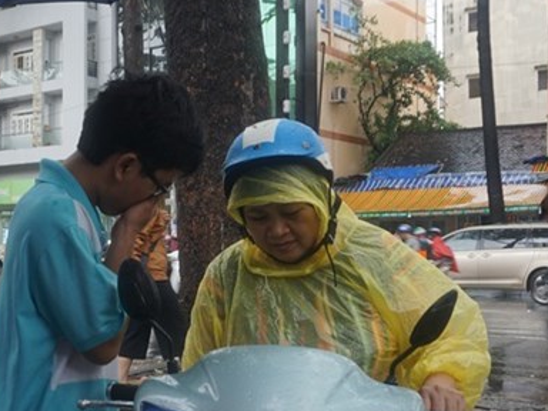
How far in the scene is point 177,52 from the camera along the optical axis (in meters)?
4.85

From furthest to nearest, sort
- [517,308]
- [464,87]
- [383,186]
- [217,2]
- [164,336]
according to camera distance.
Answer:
[464,87]
[383,186]
[517,308]
[217,2]
[164,336]

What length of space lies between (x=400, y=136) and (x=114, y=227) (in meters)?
29.4

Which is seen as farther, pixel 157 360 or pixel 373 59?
pixel 373 59

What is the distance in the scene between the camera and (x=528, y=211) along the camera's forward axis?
24.5 metres

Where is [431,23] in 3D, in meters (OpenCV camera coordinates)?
(6.39, -7.46, 38.48)

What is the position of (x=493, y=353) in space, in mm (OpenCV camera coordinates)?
(2446, 1676, 10425)

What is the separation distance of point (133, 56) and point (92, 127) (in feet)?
32.3

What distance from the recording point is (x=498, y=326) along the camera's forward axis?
13.3 metres

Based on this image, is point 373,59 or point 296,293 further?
point 373,59

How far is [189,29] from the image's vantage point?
4.78 meters

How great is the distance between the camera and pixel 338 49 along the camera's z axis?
31.2 meters

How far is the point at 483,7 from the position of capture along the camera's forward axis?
19050 mm

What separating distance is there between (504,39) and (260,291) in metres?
33.7

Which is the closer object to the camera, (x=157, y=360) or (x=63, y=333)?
(x=63, y=333)

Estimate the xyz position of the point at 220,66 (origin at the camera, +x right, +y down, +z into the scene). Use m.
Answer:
(-0.29, -0.73, 4.77)

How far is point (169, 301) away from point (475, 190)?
949 inches

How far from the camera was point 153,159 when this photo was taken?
1.88 m

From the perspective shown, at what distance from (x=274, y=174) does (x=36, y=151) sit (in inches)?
1229

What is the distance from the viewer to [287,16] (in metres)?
28.9

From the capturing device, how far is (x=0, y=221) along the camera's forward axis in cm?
3395

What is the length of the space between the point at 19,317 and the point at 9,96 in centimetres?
3337

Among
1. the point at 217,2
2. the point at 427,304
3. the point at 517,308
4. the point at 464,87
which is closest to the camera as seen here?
the point at 427,304
